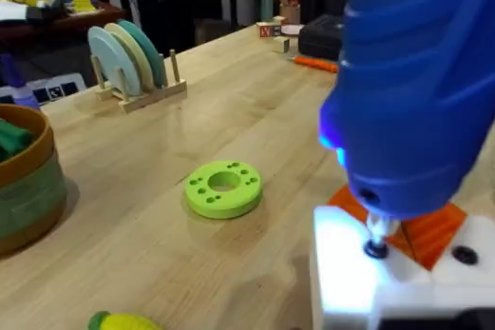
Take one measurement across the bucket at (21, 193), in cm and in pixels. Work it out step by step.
Real span ≈ 13.7 cm
Edge pixels: (33, 109), (33, 242)
Span in pixels = 242 - 109 = 133 px
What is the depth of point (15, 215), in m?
0.315
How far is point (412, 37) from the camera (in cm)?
9.8
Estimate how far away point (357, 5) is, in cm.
10.5
